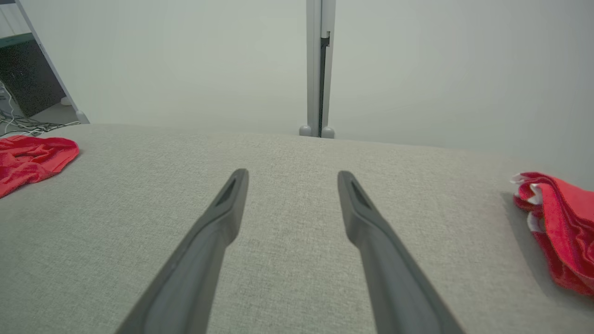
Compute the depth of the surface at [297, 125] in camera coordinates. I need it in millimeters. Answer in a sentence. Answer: Seen from the camera, the surface at [297, 125] lies at a depth of 710 mm.
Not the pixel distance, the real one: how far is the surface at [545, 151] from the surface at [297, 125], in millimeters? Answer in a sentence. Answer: The segment joining the surface at [545, 151] and the surface at [297, 125] has a length of 674 mm.
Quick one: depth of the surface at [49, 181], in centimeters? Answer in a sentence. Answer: In camera coordinates, the surface at [49, 181] has a depth of 32 cm.
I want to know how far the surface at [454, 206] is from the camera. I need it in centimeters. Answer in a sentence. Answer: The camera is separated from the surface at [454, 206] by 26 cm.
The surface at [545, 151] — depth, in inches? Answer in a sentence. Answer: From the lens, the surface at [545, 151] is about 22 in away.
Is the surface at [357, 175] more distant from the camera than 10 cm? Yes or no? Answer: yes
